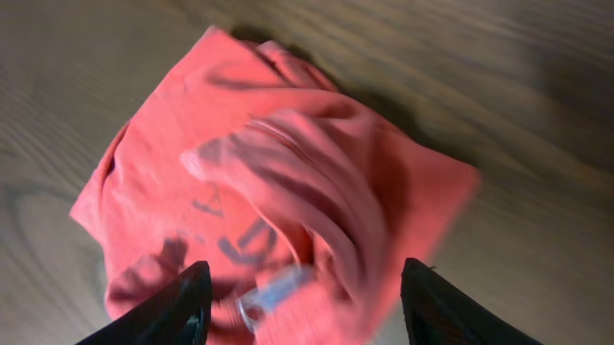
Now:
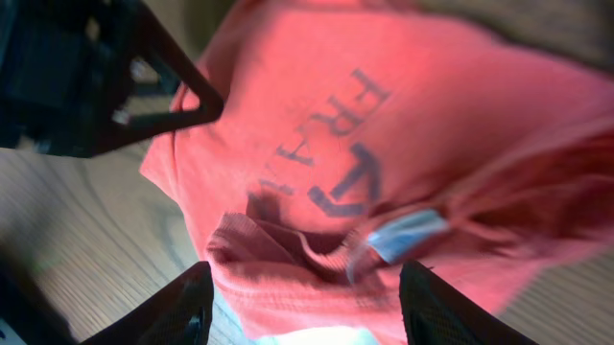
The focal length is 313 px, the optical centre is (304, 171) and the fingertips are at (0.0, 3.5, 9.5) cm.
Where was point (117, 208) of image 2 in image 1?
[46, 252]
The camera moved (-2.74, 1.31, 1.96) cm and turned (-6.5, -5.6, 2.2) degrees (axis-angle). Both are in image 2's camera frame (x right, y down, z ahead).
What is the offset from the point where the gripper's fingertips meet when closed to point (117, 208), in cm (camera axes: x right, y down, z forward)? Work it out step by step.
Match in image 1: (46, 252)
Lens distortion: small, but the point shifts too little to triangulate reliably
Depth by eye ≈ 27.9 cm
Right of the camera ≈ -16.8 cm
Down from the camera ≈ 3.4 cm
Offset = (right, down, depth) - fingertips = (-16.8, 3.4, 27.9) - (0.0, 3.5, 9.5) = (-16.8, -0.1, 18.4) cm
Between the fingers? no
